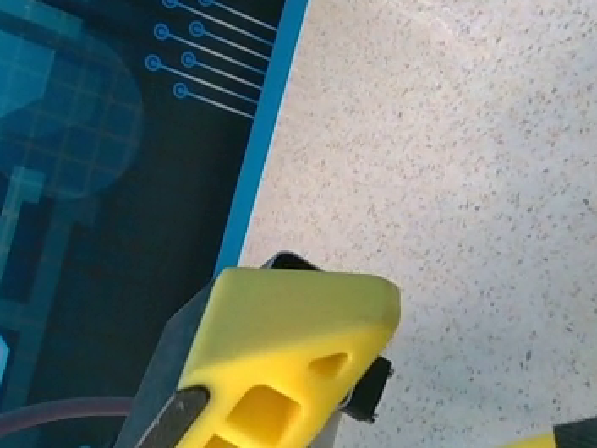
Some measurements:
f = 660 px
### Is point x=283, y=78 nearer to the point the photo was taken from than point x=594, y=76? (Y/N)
N.

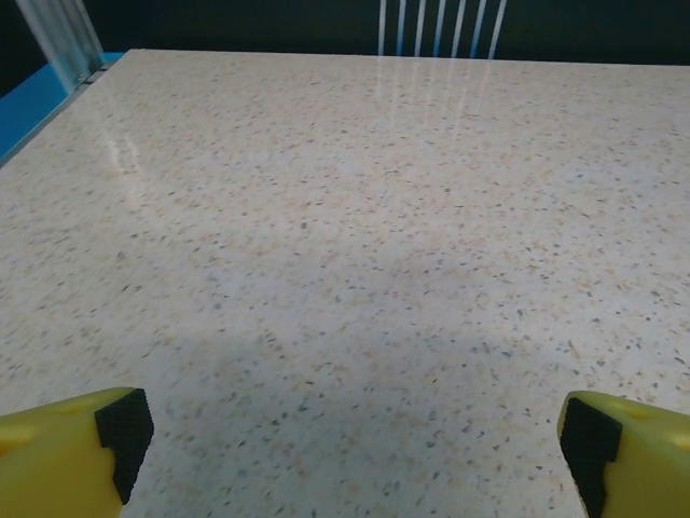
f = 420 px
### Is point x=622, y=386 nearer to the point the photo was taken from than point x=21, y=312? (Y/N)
Y.

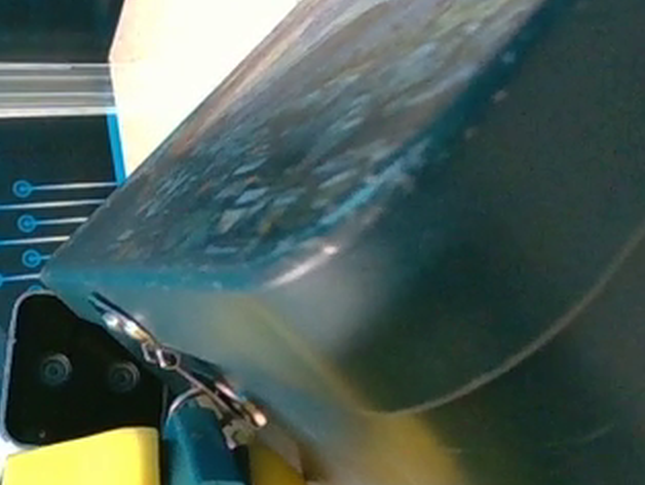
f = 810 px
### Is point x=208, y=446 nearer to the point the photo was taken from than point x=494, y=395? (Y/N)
N.

